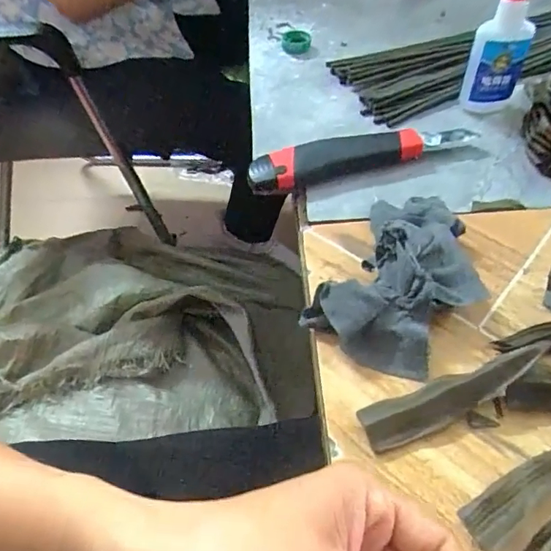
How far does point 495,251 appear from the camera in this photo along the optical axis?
0.34 meters

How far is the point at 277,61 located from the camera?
511mm

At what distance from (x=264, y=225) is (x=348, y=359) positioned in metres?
0.81

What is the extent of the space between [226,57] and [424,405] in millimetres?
882

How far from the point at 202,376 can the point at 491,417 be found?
62.8 centimetres

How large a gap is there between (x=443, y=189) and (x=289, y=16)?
30.7 cm

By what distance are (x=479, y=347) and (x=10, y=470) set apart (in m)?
0.25

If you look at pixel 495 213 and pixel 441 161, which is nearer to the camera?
pixel 495 213

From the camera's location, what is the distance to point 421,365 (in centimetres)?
28.2

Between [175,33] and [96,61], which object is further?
[175,33]

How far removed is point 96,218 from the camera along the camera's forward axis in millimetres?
1426

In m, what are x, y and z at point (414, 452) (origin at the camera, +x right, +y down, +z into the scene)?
(0.072, 0.092, 0.255)

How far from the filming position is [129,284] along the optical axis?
884mm

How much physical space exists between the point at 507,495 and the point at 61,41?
80.2cm

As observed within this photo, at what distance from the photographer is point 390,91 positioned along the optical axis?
1.471 ft

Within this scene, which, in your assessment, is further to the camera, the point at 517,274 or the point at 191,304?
the point at 191,304

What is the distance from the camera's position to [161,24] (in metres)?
0.80

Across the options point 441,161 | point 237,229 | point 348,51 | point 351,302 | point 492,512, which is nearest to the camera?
point 492,512

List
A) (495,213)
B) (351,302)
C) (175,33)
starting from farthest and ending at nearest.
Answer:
(175,33)
(495,213)
(351,302)

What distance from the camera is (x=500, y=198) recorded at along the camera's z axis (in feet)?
1.22

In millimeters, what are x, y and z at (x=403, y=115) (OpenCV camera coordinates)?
(116, -144, 442)

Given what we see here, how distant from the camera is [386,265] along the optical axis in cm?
30.3

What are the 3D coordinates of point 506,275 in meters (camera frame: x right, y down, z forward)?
(0.153, 0.000, 0.325)
